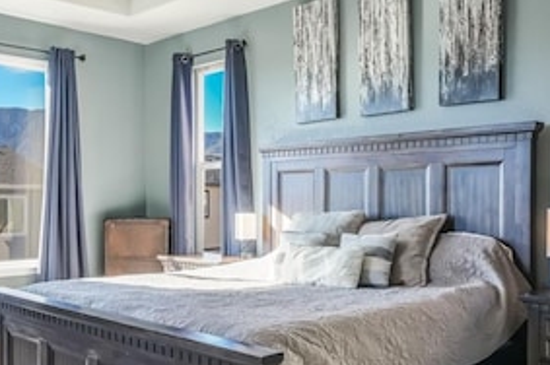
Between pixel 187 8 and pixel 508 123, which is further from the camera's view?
pixel 187 8

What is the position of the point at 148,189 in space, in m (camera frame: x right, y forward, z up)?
(-1.25, 6.26, -0.07)

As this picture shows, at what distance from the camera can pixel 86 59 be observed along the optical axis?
5.87 meters

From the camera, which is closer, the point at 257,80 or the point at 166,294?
the point at 166,294

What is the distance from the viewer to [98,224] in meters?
5.91

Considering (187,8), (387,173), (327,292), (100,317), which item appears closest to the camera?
(100,317)

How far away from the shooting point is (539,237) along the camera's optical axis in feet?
11.8

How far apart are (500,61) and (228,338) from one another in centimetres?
249

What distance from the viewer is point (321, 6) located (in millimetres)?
4708

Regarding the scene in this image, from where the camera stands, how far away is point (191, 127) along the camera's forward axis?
229 inches

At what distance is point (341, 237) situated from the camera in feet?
12.6

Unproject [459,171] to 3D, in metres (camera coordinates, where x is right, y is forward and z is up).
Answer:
(1.10, 3.85, 0.06)

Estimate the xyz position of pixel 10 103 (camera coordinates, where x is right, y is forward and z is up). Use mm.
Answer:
(-2305, 5497, 682)

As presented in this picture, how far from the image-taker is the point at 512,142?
3.62 meters

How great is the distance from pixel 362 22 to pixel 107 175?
287 centimetres

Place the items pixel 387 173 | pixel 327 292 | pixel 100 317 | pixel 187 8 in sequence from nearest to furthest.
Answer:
pixel 100 317, pixel 327 292, pixel 387 173, pixel 187 8

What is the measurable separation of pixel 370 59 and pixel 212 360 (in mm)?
2818

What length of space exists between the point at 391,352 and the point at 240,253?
8.93ft

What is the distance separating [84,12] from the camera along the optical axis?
5.26 metres

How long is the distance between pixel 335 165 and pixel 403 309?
1804 millimetres

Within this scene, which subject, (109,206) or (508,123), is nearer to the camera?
(508,123)

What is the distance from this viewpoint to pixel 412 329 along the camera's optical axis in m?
2.78

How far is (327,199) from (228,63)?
1588mm
